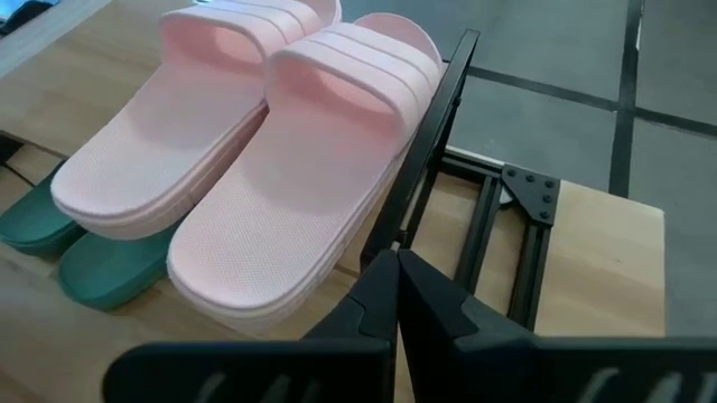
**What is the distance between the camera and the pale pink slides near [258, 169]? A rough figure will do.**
20 cm

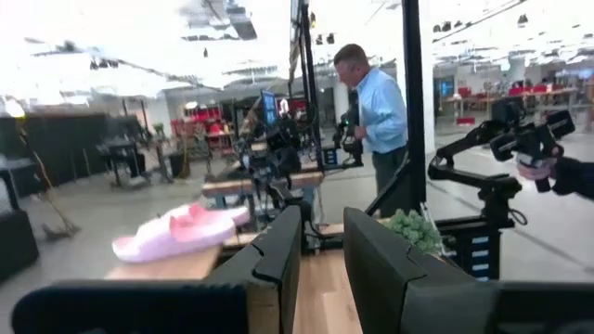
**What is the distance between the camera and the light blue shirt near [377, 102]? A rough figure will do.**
184 cm

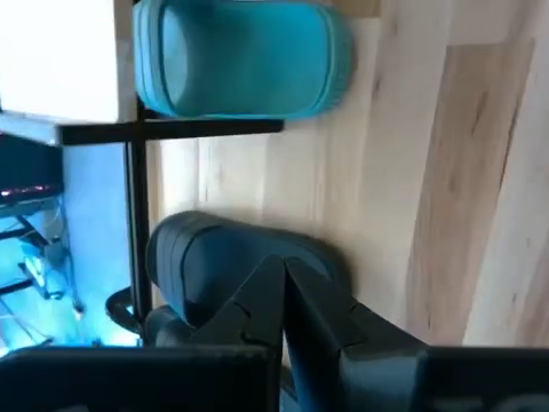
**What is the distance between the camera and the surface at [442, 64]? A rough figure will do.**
23 cm

